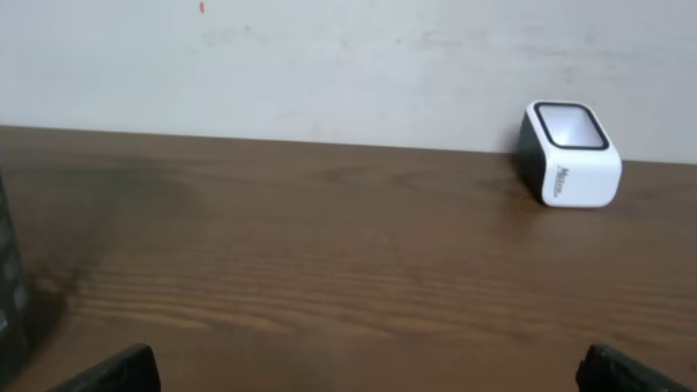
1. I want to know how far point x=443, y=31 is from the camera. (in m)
Around 0.522 metres.
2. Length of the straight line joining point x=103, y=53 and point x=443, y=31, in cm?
Around 41.4 centimetres.
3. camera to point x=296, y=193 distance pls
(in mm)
Around 483 millimetres.
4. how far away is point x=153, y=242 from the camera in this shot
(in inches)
Around 15.7 inches.
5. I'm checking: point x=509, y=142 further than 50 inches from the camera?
No.
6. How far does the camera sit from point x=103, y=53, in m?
Around 0.552 metres.
